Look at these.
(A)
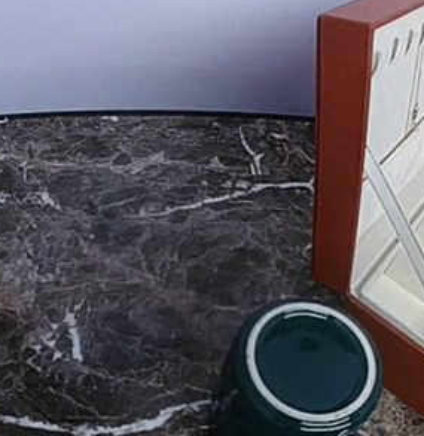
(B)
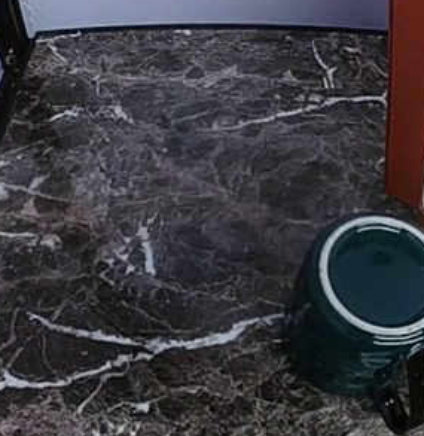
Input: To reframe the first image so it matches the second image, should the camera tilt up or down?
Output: Down
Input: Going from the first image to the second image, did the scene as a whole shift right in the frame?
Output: Yes
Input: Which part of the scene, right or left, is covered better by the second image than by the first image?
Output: Left
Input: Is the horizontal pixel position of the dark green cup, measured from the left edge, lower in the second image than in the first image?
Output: No
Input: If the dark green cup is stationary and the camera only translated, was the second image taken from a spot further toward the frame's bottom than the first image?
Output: Yes
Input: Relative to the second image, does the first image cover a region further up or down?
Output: Up
